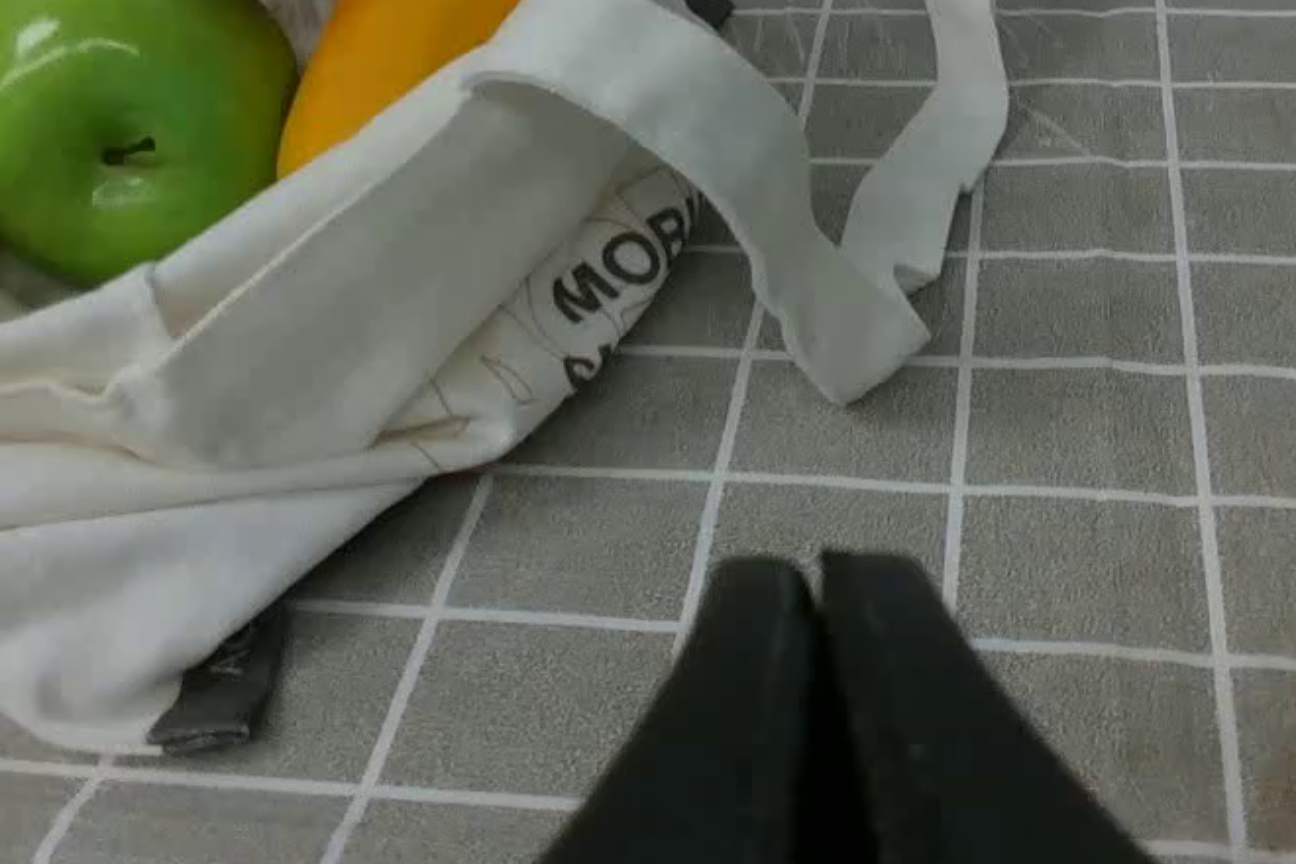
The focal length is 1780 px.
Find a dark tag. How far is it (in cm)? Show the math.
Position in the image: (220, 696)
Edge pixels: (187, 755), (281, 607)
Span in pixels = √((281 − 187)² + (755 − 607)²) = 175 px
True span ≈ 3.3 cm
Depth = focal length × true span ÷ span in pixels = 1780 × 3.3 ÷ 175 = 33.6 cm
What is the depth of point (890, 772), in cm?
8.7
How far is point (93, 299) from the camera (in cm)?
32.5
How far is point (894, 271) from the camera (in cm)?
40.7
